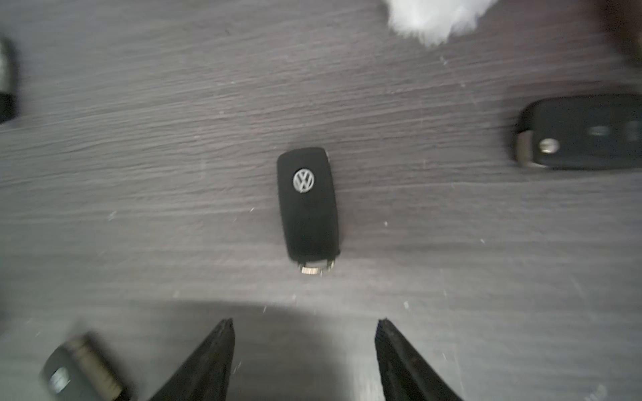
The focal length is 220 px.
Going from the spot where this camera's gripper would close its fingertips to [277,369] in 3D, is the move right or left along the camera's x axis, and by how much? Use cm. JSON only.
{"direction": "left", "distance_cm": 2.3}

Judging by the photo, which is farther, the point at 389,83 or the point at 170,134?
the point at 170,134

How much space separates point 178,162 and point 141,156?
1.26 inches

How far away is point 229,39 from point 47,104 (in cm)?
17.0

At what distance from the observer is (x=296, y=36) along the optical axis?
152 mm

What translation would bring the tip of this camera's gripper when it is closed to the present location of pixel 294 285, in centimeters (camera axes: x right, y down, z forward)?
(-1.2, 0.1, 5.3)

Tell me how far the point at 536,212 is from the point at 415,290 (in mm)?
78

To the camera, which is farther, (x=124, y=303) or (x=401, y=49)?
(x=124, y=303)

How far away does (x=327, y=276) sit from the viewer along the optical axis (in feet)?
0.474

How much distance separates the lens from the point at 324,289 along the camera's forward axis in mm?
145

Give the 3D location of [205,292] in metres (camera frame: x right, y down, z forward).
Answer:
(-0.075, 0.060, 0.159)

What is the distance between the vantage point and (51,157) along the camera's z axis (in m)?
0.187

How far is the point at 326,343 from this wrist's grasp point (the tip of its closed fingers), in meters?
0.060

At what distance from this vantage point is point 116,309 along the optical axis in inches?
6.77

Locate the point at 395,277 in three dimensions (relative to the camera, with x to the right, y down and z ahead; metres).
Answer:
(0.051, 0.043, 0.137)

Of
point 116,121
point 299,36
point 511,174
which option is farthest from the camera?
point 116,121

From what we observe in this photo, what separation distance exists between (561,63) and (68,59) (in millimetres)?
349

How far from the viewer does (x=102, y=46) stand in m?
0.181

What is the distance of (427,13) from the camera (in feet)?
0.426

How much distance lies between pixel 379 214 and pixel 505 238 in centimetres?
7.0

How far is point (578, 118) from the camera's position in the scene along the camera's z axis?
11.0 centimetres

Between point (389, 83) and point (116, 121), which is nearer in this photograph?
point (389, 83)

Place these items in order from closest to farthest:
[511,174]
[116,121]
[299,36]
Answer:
[511,174] → [299,36] → [116,121]

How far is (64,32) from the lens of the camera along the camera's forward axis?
0.619ft

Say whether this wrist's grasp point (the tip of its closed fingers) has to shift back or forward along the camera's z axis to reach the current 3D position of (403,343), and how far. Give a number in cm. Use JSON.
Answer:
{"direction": "back", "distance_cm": 1.9}

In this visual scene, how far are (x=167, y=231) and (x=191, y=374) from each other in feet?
0.416

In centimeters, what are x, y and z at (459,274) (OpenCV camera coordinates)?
(8.7, 4.0, 13.1)
